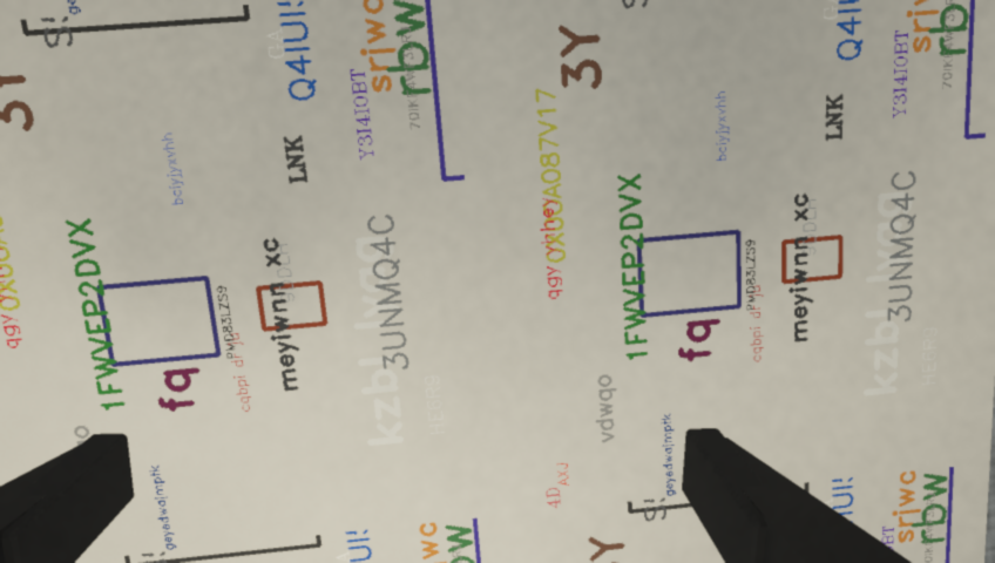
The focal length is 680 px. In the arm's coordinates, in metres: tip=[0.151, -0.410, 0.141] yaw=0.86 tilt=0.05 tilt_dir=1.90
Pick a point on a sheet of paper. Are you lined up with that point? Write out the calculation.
Sheet of paper: pixel (498, 269)
Where the gripper would land: (423, 374)
Error right in the picture ≈ 0.019 m
Error up in the picture ≈ 0.027 m
Picture right, in the arm's axes = (cos(yaw), sin(yaw)) = (cos(0.86), sin(0.86)) = (0.652, 0.758)
Picture up, in the arm's axes = (-sin(yaw), cos(yaw)) = (-0.758, 0.652)
Move = error right × picture right + error up × picture up = 0.019 × (0.652, 0.758) + 0.027 × (-0.758, 0.652) = (-0.008, 0.032) m
New position = tip + move = (0.151, -0.410) + (-0.008, 0.032) = (0.143, -0.378) m
Distance to move = √((-0.008)² + 0.032²) = 0.033 m
Lined up (within 0.02 m)? 0.033 ≥ 0.02, so no
